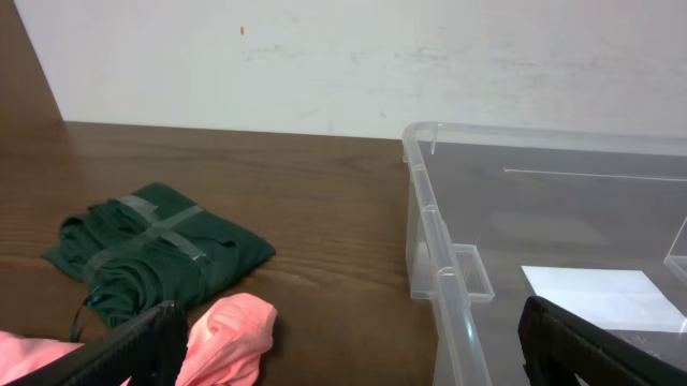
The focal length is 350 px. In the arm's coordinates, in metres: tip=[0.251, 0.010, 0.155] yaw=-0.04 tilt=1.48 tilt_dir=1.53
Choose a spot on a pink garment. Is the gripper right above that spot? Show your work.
Pink garment: pixel (230, 338)
Going straight down, the gripper lands: below the image
Offset right in the image: about -0.060 m
Offset up in the image: about 0.062 m
Image right, in the arm's axes = (cos(yaw), sin(yaw)) = (cos(-0.04), sin(-0.04)) = (0.999, -0.040)
Image up, in the arm's axes = (-sin(yaw), cos(yaw)) = (0.040, 0.999)
Move = offset right * image right + offset up * image up = -0.060 * (0.999, -0.040) + 0.062 * (0.040, 0.999) = (-0.057, 0.064) m
Target = tip + move = (0.251, 0.010) + (-0.057, 0.064) = (0.194, 0.074) m
Length of the move = sqrt((-0.057)^2 + 0.064^2) = 0.086 m
Lined up (within 0.02 m)? 0.086 >= 0.02, so no
